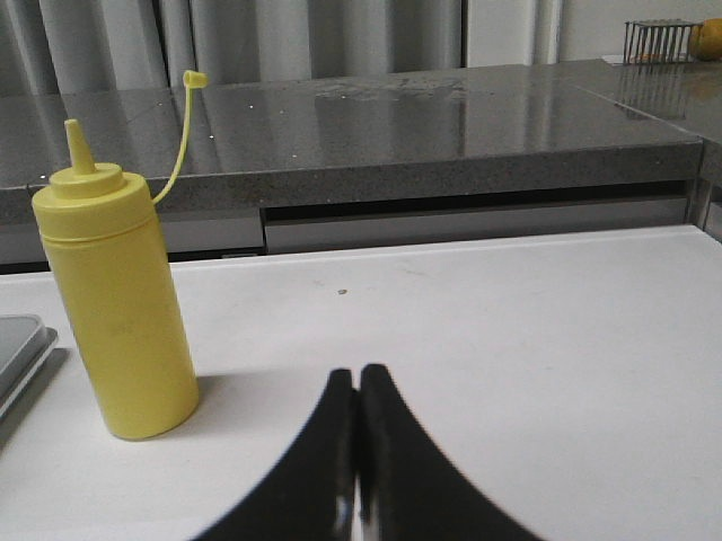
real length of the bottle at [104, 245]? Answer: 20.0cm
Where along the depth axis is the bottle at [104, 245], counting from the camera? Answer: 30.7cm
